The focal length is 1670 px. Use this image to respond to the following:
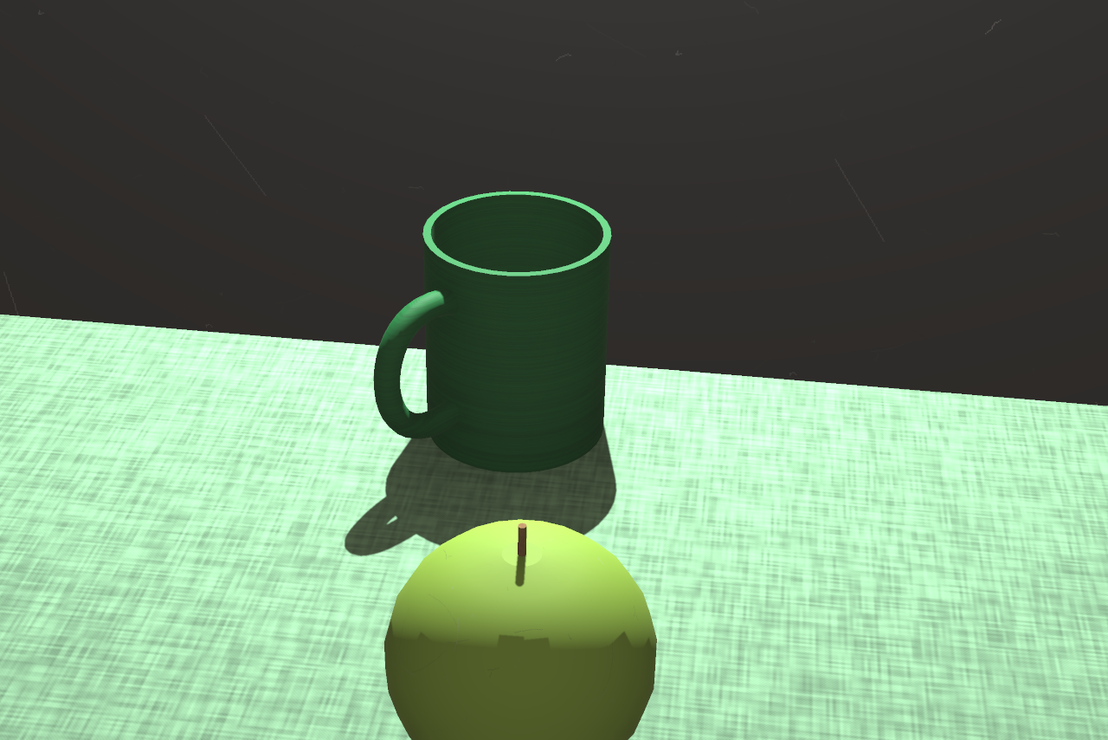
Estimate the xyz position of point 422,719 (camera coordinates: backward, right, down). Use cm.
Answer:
(-48.0, -3.8, 10.0)

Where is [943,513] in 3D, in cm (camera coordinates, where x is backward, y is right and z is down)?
(-63.7, 14.9, 5.5)

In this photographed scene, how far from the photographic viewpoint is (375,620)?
577mm

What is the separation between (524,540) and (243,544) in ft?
0.549

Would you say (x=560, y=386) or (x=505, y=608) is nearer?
(x=505, y=608)

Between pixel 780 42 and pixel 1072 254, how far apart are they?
0.603 ft

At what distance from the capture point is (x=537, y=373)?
0.632 m

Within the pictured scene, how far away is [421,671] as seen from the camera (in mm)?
477

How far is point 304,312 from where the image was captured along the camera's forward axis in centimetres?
90.8

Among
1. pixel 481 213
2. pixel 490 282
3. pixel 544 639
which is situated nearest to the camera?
pixel 544 639

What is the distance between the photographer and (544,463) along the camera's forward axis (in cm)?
65.5

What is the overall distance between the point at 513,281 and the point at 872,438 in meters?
0.171

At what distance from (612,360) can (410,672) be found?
0.434 meters

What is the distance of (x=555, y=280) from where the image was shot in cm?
61.4

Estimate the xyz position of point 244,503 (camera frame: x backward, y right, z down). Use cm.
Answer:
(-63.4, -11.7, 5.0)

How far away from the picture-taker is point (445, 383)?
648mm

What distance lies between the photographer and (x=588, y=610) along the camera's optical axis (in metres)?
0.476

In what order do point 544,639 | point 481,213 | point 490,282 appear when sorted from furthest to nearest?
point 481,213 > point 490,282 > point 544,639

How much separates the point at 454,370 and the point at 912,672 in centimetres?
20.4

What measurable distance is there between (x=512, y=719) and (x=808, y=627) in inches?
5.86

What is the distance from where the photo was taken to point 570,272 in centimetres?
61.6

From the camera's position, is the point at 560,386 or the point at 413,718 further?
the point at 560,386
